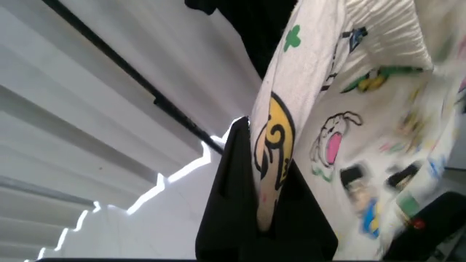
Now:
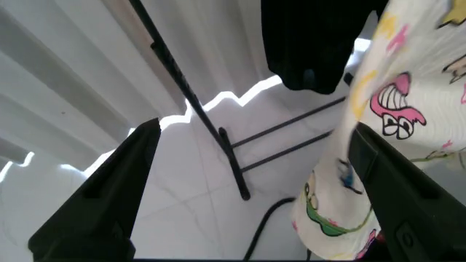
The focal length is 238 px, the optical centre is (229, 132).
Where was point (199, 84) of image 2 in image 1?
[209, 117]
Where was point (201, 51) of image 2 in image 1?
[202, 89]
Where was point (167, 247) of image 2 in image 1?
out of view
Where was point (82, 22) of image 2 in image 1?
[98, 95]
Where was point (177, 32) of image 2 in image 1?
[177, 79]
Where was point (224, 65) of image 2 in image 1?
[227, 95]
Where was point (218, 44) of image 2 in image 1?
[215, 79]
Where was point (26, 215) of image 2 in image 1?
out of view
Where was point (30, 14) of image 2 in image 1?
[57, 101]
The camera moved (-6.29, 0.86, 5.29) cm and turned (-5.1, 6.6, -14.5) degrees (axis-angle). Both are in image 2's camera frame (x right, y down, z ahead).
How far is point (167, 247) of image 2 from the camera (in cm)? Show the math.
Same point in image 1: out of view, so can't triangulate
Depth: about 103.3 cm
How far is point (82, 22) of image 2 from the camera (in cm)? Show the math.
Same point in image 1: (98, 95)
Lens distortion: small
With the camera's turn undone = (98, 95) rotated by (5.1, -6.6, 14.5) degrees = (74, 31)
Disparity in y = 31 - 22 = 9 px, too small to triangulate
Depth: about 82.7 cm
